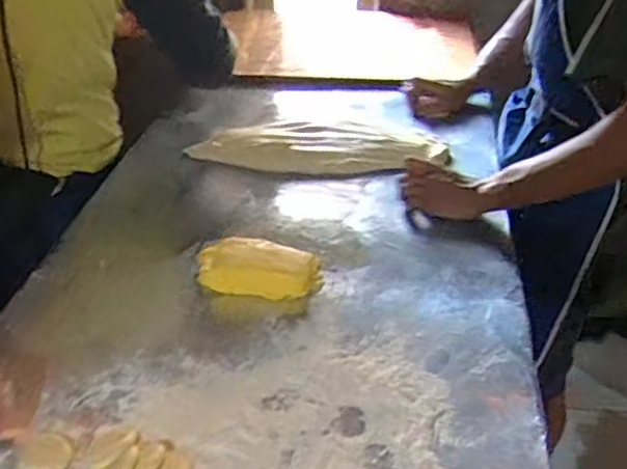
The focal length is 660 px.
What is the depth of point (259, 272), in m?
0.846
